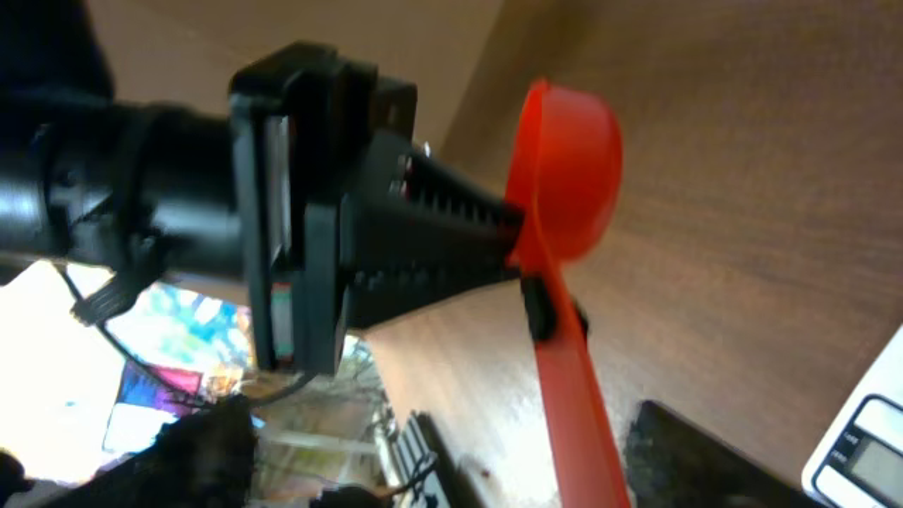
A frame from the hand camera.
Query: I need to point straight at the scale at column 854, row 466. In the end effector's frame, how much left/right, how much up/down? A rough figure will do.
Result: Right: 0.19 metres / down: 0.11 metres
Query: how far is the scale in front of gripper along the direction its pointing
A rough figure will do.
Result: Approximately 0.08 metres
